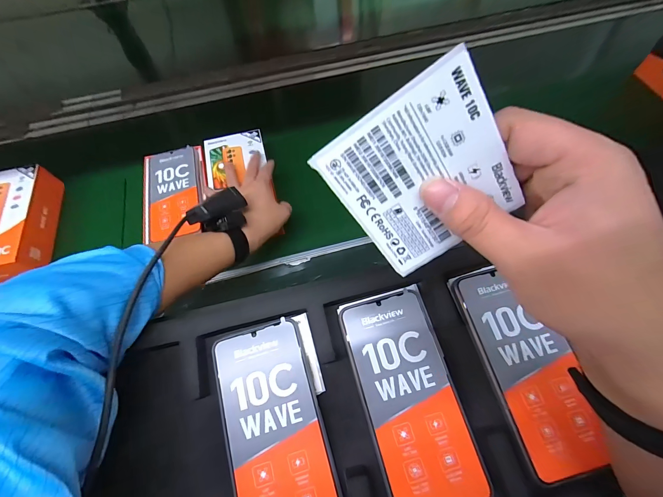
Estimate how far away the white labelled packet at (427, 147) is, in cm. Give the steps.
Opposite edges: (309, 166), (466, 46)
Actual size: about 9.3 cm
Size in the image = sqrt((466 - 309)^2 + (166 - 46)^2) = 198 px
Focal length: about 300 px
Distance = focal length * actual size / size in the image = 300 * 9.3 / 198 = 14.1 cm
